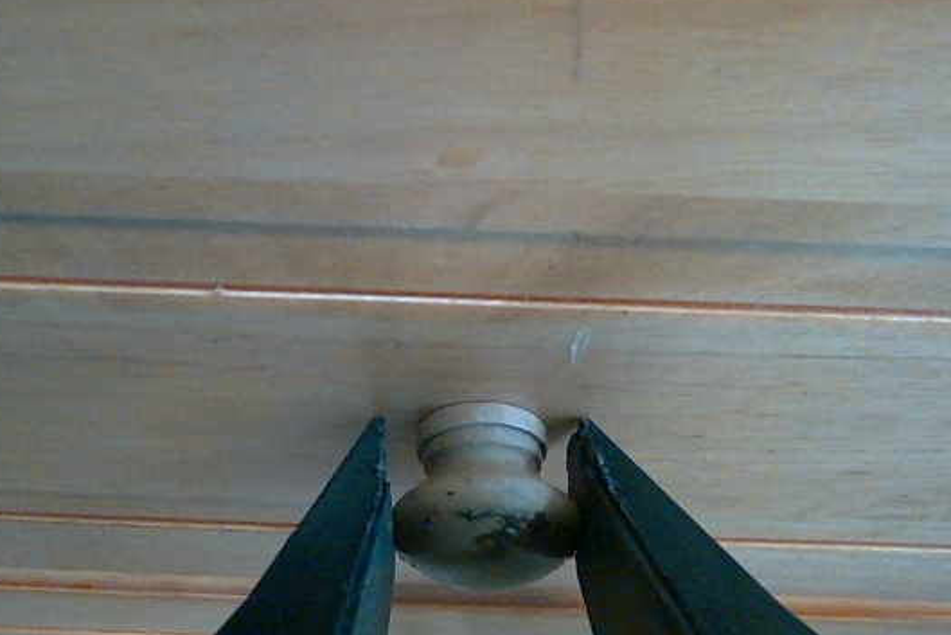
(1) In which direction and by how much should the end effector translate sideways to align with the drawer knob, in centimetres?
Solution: 0.2 cm right.
